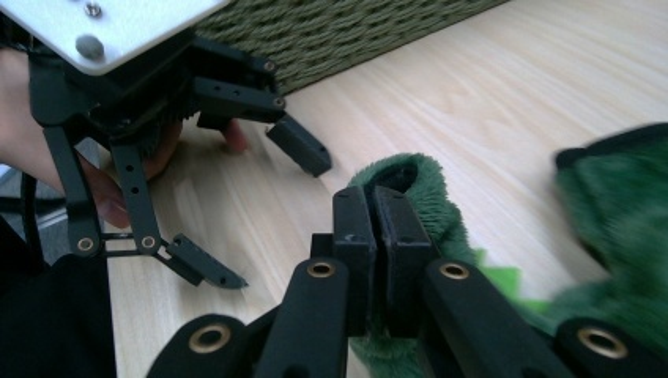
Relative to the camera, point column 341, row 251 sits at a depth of 0.074 metres.
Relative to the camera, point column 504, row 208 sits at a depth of 0.185 metres.
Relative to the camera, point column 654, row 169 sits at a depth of 0.144 metres.
